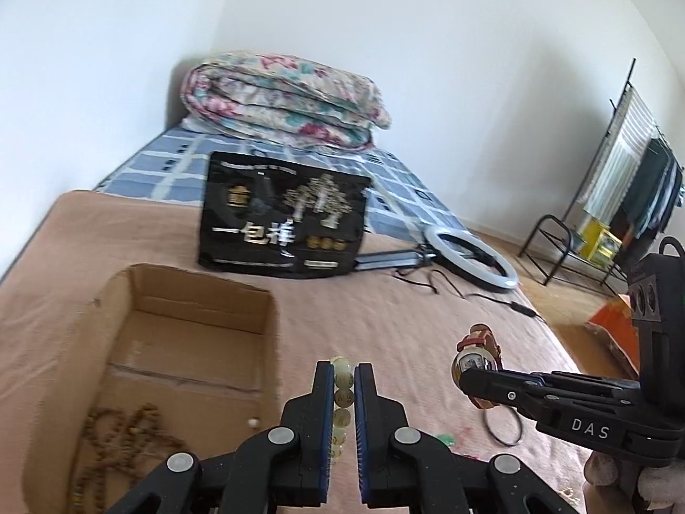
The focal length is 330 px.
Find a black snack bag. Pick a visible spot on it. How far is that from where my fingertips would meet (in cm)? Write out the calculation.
Where the fingertips would meet: at (340, 373), depth ≈ 13.1 cm
Black snack bag: at (271, 217), depth ≈ 41.6 cm
Forward = object depth - fingertip depth = 41.6 - 13.1 = 28.5 cm
Right of the fingertips ≈ -9.1 cm
Down from the fingertips ≈ -12.9 cm
Distance = √(forward² + right² + down²) = √(28.5² + (-9.1)² + (-12.9)²) = 32.6 cm
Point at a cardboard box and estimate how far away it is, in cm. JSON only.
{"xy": [178, 340], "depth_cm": 29.8}
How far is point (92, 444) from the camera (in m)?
0.182
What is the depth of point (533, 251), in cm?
216.2
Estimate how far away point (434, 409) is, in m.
0.343
